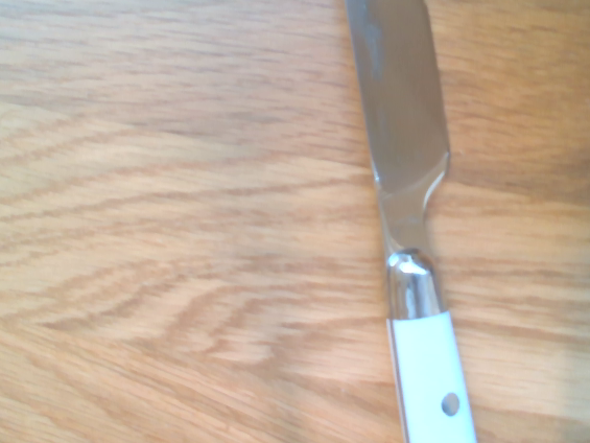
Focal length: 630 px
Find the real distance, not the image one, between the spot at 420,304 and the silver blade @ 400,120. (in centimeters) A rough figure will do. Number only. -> 4
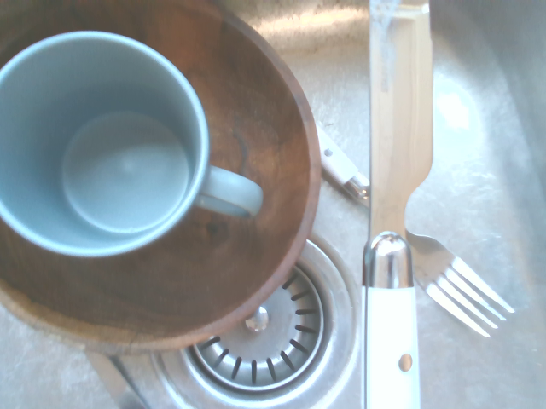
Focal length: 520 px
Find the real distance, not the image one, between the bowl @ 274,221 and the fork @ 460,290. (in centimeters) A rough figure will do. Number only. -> 11
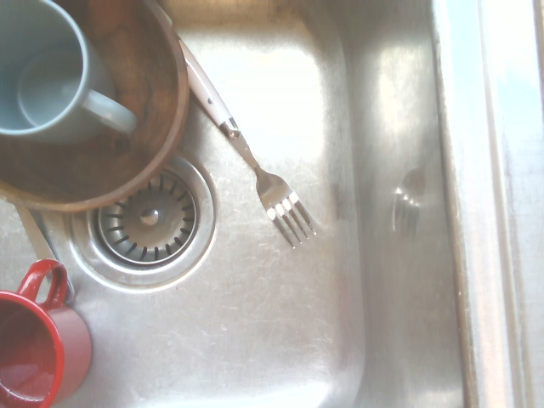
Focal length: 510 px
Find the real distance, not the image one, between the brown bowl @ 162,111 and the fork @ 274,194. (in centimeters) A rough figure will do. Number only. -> 11
